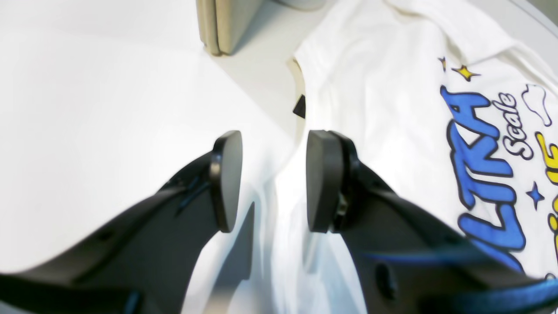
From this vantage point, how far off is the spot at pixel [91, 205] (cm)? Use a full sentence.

The distance between the lens and the spot at pixel [91, 205] is 15.3 centimeters.

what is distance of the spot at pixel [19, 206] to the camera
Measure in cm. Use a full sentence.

The camera is separated from the spot at pixel [19, 206] by 15.0 centimeters.

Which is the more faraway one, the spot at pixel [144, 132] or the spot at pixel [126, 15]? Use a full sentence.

Comparing the spot at pixel [126, 15] and the spot at pixel [144, 132], the more distant object is the spot at pixel [126, 15].

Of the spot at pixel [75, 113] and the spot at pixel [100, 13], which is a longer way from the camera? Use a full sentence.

Out of the spot at pixel [75, 113] and the spot at pixel [100, 13], the one further from the camera is the spot at pixel [100, 13].

